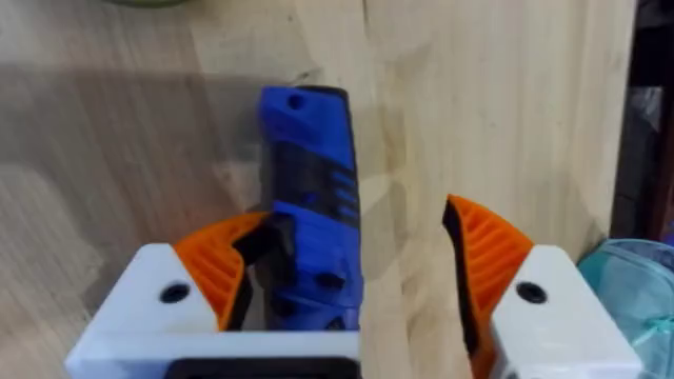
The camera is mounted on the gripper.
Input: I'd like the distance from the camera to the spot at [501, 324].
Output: Estimated at 10.9 centimeters.
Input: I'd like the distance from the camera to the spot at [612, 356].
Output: Estimated at 9.9 centimeters.
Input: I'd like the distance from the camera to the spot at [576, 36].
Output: Estimated at 33.4 centimeters.
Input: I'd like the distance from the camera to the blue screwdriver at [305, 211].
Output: Estimated at 18.6 centimeters.
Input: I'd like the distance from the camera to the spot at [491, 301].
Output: Estimated at 12.3 centimeters.
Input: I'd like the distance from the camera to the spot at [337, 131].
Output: Estimated at 17.2 centimeters.
